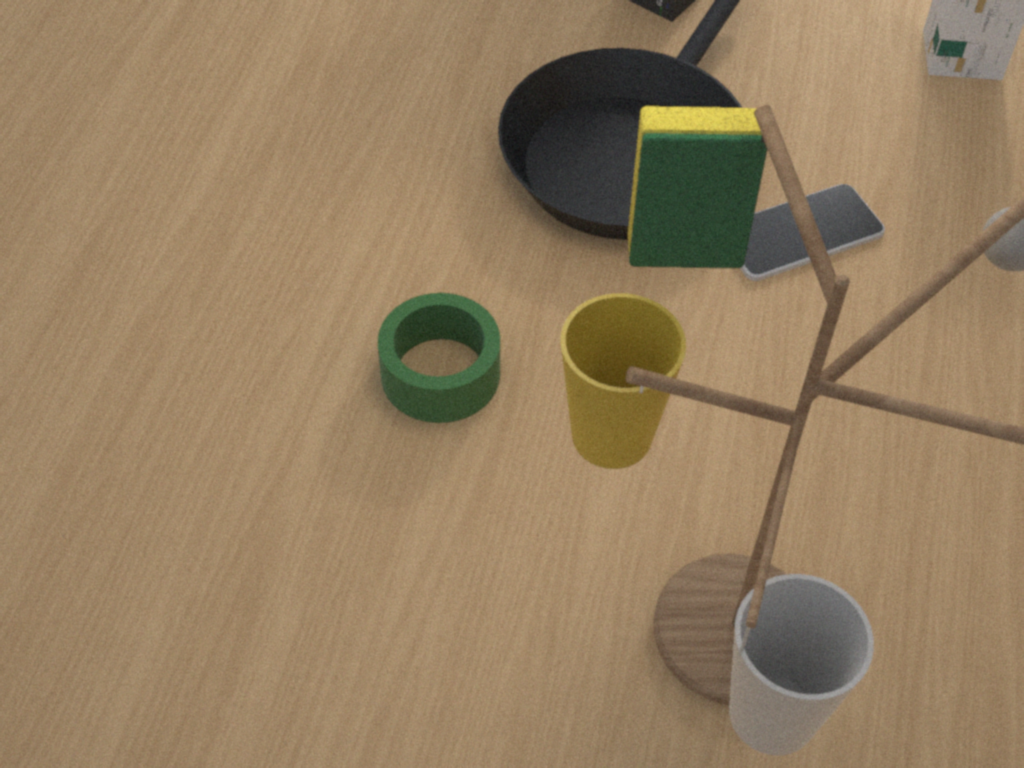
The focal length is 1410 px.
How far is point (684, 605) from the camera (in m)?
1.071
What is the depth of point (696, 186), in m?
0.827
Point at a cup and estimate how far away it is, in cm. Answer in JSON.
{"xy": [797, 657], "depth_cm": 86.0}
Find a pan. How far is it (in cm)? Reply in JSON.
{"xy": [596, 123], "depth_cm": 139.7}
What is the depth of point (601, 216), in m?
1.322
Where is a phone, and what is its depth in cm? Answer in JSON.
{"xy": [784, 240], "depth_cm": 130.2}
